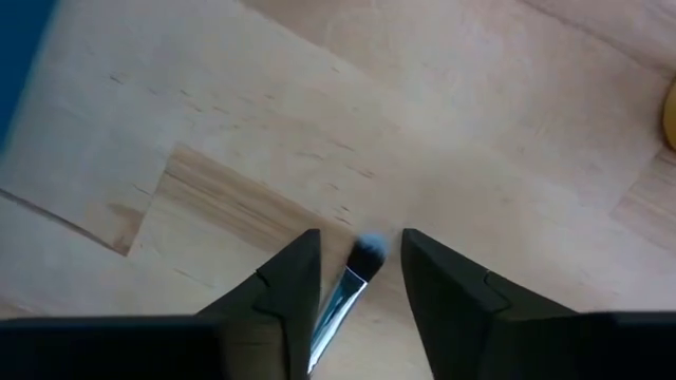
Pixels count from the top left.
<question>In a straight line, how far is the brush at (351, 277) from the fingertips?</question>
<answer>The brush at (351, 277) is located 0.5 inches from the end effector's fingertips.</answer>
